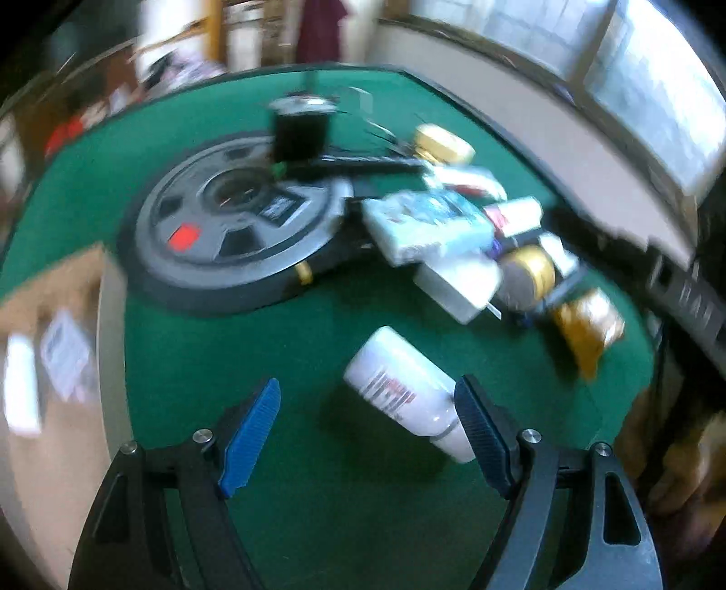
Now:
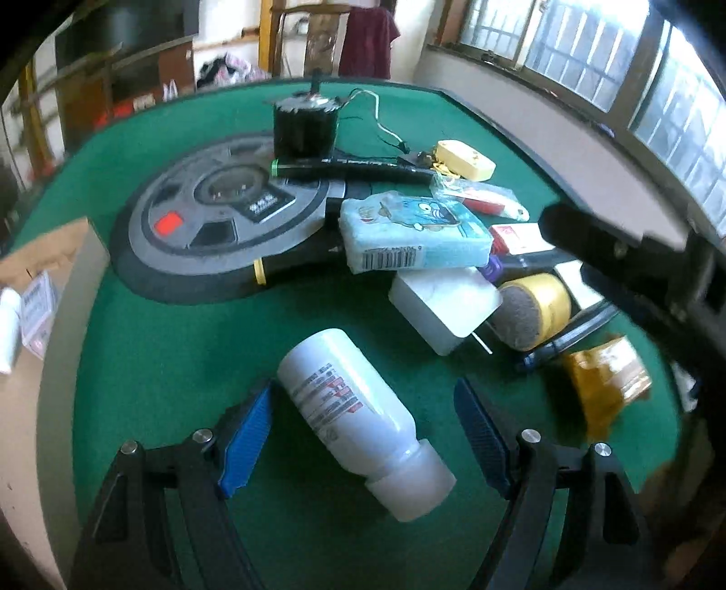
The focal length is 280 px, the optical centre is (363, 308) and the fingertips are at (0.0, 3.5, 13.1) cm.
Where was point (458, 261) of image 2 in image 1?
[468, 246]
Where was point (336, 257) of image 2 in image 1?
[368, 252]
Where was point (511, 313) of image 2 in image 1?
[512, 284]
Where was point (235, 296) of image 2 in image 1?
[280, 299]
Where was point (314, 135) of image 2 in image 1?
[314, 136]
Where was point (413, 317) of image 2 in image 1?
[438, 295]
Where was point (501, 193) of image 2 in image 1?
[481, 174]
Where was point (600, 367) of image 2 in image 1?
[582, 321]
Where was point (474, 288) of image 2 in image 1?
[482, 266]
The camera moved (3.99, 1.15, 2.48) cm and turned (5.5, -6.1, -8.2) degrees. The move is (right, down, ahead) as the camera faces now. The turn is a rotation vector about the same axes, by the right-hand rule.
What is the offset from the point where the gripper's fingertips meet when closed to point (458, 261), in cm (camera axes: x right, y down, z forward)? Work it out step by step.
Match in image 1: (468, 246)
Lens distortion: too large to triangulate
Depth by eye ≈ 13.2 cm
Right of the camera ≈ 4.7 cm
Down from the camera ≈ -2.4 cm
From the fingertips = (right, down, depth) - fingertips = (4.7, -2.4, 13.2) - (0.0, 3.5, 13.1) = (4.7, -5.9, 0.1) cm
Between the fingers? no
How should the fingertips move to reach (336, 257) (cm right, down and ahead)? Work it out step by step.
Match in image 1: (368, 252)
Lens distortion: small
Without the rotation = (368, 252) rotated by (-5.5, 6.1, 8.2) degrees = (404, 282)
Disparity in x = 404 - 336 = 68 px
Pixels from centre = 404 - 363 = 41 px
Depth = (focal length * move right - pixels from centre * move ahead) / disparity = (280 * 3.99 - 41 * 2.48) / 68 = (1117.2 - 101.68) / 68 = 1015.52 / 68 = 14.9 cm
Right of the camera = (x - centre x) * depth / focal length = (336 - 363) * 14.9 / 280 = -1.4 cm
Down from the camera = (y - centre y) * depth / focal length = (257 - 308) * 14.9 / 280 = -2.7 cm
From the fingertips = (right, down, depth) - fingertips = (-1.4, -2.7, 14.9) - (0.0, 3.5, 13.1) = (-1.4, -6.2, 1.8) cm
Between the fingers? no
